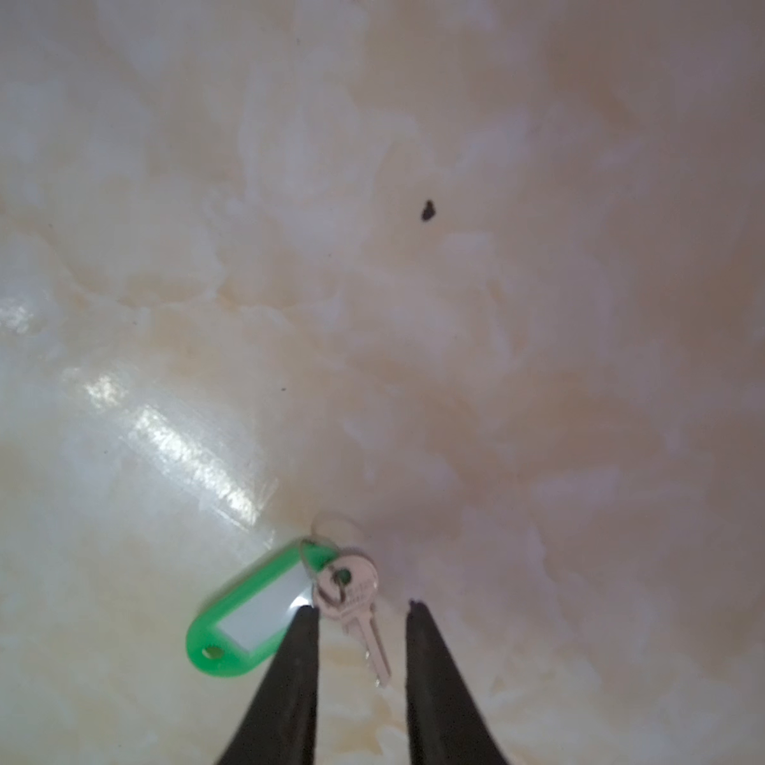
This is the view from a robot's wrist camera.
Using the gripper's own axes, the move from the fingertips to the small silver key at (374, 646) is one centimetre to the right, three centimetres down and two centimetres forward.
